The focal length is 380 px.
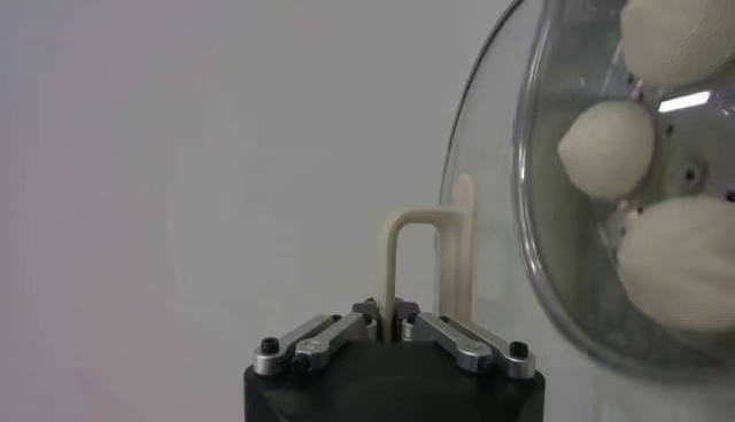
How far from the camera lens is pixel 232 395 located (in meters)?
0.544

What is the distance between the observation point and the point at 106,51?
1.821ft

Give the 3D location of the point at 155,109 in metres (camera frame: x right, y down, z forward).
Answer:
(-0.314, -0.152, 0.551)

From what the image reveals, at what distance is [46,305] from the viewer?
22.03 inches

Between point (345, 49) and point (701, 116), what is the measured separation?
42.2cm

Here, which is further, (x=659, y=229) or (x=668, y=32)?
(x=668, y=32)

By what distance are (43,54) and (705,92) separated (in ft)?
2.576

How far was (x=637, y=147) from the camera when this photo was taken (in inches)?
10.22

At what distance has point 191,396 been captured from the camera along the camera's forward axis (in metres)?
0.548

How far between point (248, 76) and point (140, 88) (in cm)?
16.5

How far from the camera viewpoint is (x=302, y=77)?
538mm

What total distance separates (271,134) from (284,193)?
86mm

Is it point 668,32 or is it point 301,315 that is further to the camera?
point 301,315

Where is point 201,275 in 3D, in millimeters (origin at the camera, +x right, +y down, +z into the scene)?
(-245, 92, 548)

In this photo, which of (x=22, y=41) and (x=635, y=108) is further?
(x=22, y=41)

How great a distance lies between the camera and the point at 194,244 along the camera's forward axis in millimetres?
549

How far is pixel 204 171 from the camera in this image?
21.59 inches
